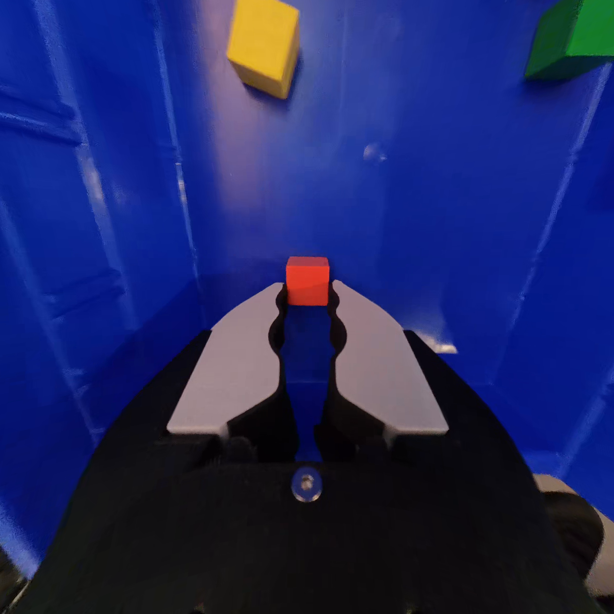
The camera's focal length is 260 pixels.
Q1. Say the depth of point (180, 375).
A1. About 7.6 centimetres

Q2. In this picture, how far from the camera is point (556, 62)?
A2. About 9.4 centimetres

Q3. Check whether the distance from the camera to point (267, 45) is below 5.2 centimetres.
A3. No

